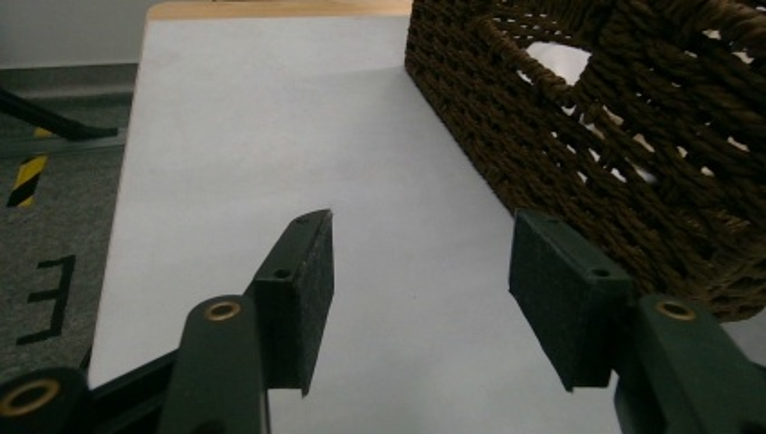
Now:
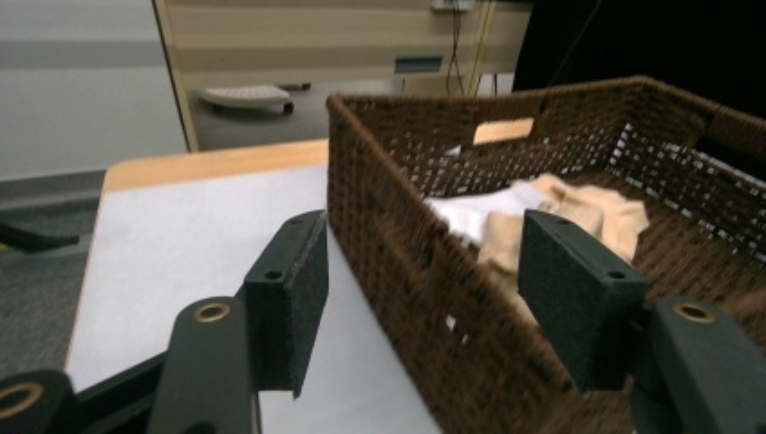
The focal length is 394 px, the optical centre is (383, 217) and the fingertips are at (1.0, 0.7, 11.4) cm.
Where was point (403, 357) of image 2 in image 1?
[511, 198]
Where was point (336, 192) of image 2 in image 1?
[425, 17]
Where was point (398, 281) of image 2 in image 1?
[522, 92]
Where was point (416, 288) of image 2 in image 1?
[556, 88]
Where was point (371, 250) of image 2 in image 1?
[477, 70]
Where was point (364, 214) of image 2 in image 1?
[471, 23]
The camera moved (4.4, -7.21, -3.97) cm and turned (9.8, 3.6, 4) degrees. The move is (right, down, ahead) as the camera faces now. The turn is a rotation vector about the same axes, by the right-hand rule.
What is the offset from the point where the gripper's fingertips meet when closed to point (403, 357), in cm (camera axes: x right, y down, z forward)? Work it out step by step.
Same point in image 1: (511, 198)
Lens distortion: small
Without the rotation = (511, 198) rotated by (-9.8, -3.6, -4) degrees = (485, 257)
Parallax in y = 257 - 357 = -100 px
Pixels from centre = 257 - 217 = 40 px
Depth = (focal length * move down - pixels from centre * move ahead) / parallax = (394 * (-7.21) - 40 * (-3.97)) / (-100) = (-2840.74 - (-158.8)) / (-100) = -2681.94 / (-100) = 26.8 cm
Right of the camera = (x - centre x) * depth / focal length = (403 - 383) * 26.8 / 394 = 1.4 cm
Down from the camera = (y - centre y) * depth / focal length = (357 - 217) * 26.8 / 394 = 9.5 cm
Offset = (right, down, depth) - fingertips = (1.4, 9.5, 26.8) - (1.0, 0.7, 11.4) = (0.4, 8.8, 15.4) cm
If I closed now, would that point be between the fingertips? no
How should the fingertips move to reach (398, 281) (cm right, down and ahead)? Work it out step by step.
Same point in image 1: (522, 92)
Lens distortion: small
Without the rotation = (522, 92) rotated by (-9.8, -3.6, -4) degrees = (484, 157)
Parallax in y = 157 - 281 = -124 px
Pixels from centre = 157 - 217 = -60 px
Depth = (focal length * move down - pixels from centre * move ahead) / parallax = (394 * (-7.21) - (-60) * (-3.97)) / (-124) = (-2840.74 - 238.2) / (-124) = -3078.94 / (-124) = 24.8 cm
Right of the camera = (x - centre x) * depth / focal length = (398 - 383) * 24.8 / 394 = 0.9 cm
Down from the camera = (y - centre y) * depth / focal length = (281 - 217) * 24.8 / 394 = 4.0 cm
Offset = (right, down, depth) - fingertips = (0.9, 4.0, 24.8) - (1.0, 0.7, 11.4) = (-0.1, 3.3, 13.4) cm
If I closed now, would that point be between the fingertips? no
